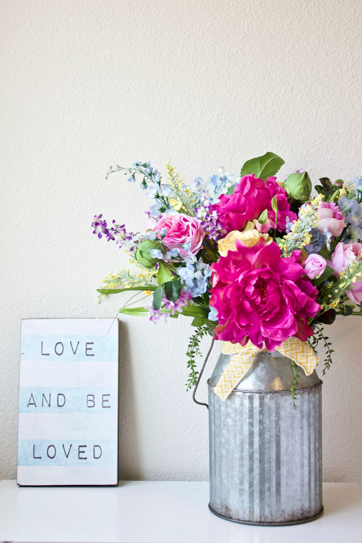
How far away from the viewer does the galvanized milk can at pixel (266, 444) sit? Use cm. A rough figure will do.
97 cm.
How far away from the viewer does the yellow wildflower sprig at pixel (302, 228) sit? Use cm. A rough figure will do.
90 cm.
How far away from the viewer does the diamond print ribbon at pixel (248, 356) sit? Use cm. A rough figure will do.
97 cm.
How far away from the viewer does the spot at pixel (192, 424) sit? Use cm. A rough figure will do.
118 cm.
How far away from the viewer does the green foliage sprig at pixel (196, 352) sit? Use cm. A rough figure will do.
108 cm.
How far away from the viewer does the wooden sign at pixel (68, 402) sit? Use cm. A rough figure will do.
116 cm.
